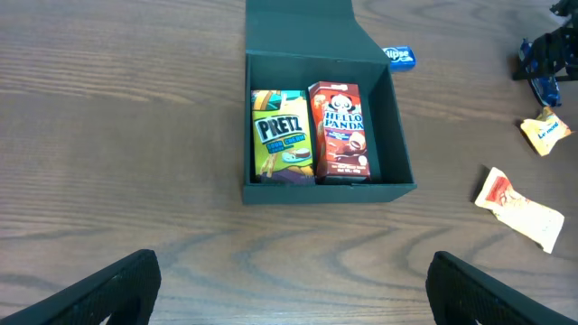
From the look of it, the surface at 487,224 is 424 millimetres from the camera.
From the look of it, the surface at 124,201 is 363 millimetres from the camera.
From the look of it, the surface at 370,290 is 367 millimetres from the camera.
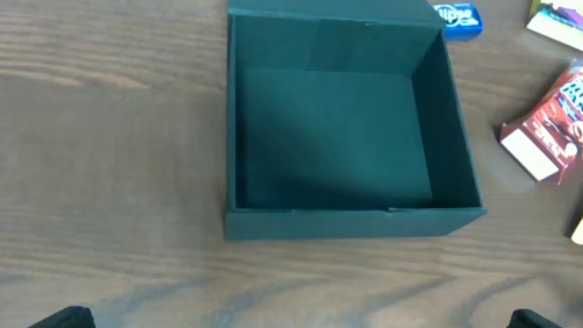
From the look of it, the surface at 410,72 is 471 millimetres from the camera.
From the look of it, the surface at 357,278 is 385 millimetres from the camera.
From the look of it, the surface at 284,234 is 369 millimetres from the camera.
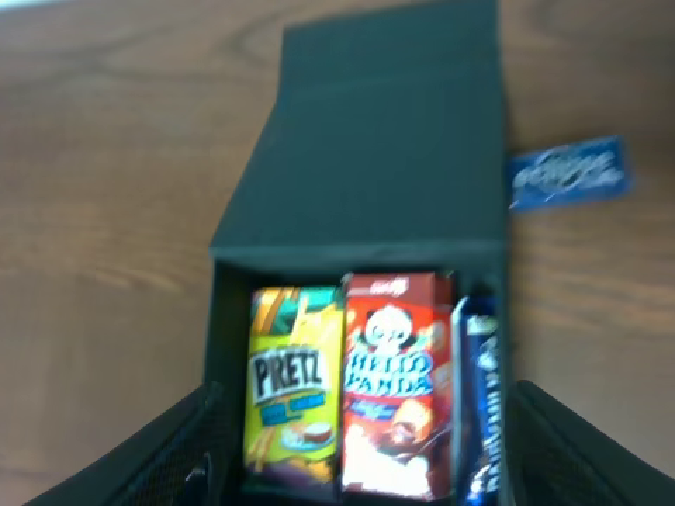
From the look of it, the surface at 180,318 is 423 millimetres from the camera.
From the look of it, the surface at 62,238 is 497 millimetres from the camera.
From the look of it, the surface at 442,243 is 271 millimetres from the camera.
